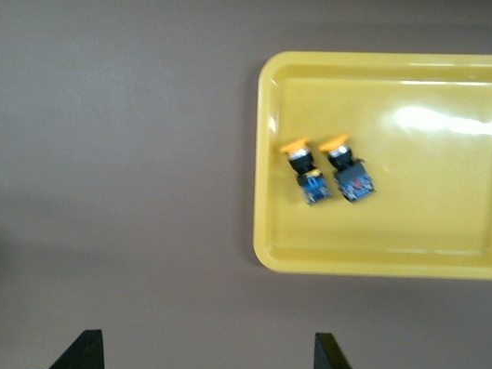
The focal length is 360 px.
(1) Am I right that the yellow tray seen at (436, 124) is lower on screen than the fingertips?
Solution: No.
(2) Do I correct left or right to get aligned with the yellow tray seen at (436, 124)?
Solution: Right.
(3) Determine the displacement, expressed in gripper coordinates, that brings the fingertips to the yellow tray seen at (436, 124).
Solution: 0.264 meters to the right, 0.133 meters up, 0.296 meters forward.
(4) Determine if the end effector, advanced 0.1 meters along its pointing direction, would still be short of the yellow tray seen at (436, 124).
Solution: Yes.
